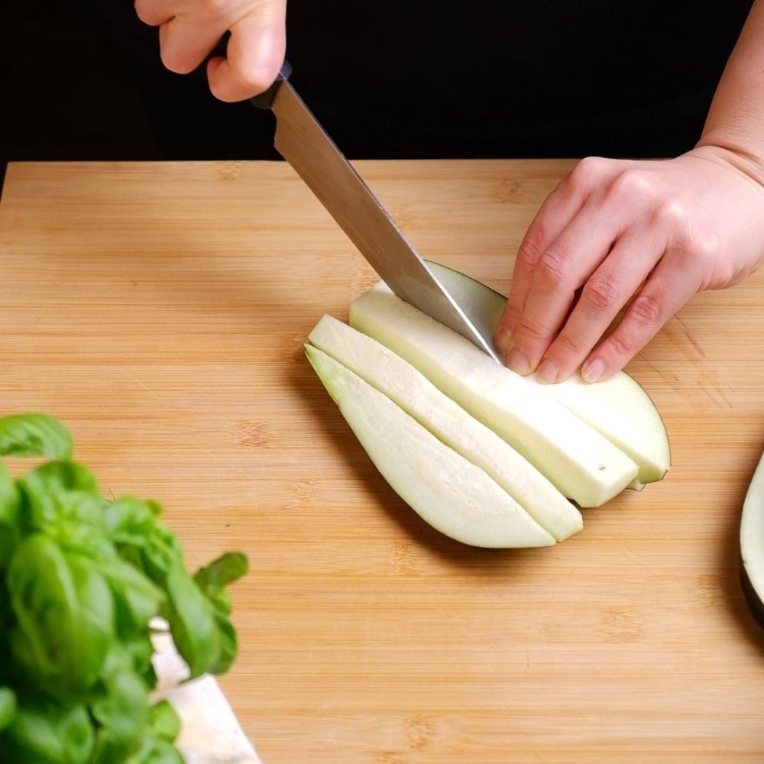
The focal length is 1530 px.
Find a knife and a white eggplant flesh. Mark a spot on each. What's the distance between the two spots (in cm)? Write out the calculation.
Knife: pixel (360, 212), depth ≈ 76.2 cm
White eggplant flesh: pixel (427, 466), depth ≈ 72.1 cm
Gap in the image plane ≈ 12.8 cm
Depth gap = 76.2 - 72.1 = 4.1 cm
Straight-line distance = √(gap in the image plane² + depth gap²) = √(12.8² + 4.1²) = 13.4 cm
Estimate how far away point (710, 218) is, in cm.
74.2
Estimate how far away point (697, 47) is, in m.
0.865
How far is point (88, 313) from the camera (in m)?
0.800
